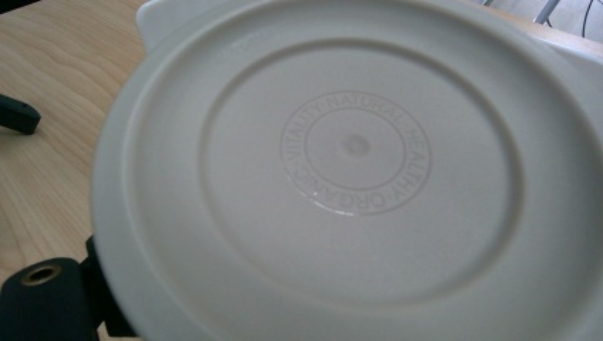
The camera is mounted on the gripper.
> What's the z-distance of the surface at (59, 134) from the camera?
234 mm.
> How much distance separates the camera from the surface at (34, 138)?
232 mm.
> Guess how far the surface at (64, 46) is from the lens.
301 mm.
> If I'm looking through this camera, how far away is the surface at (24, 157)?
221 mm.
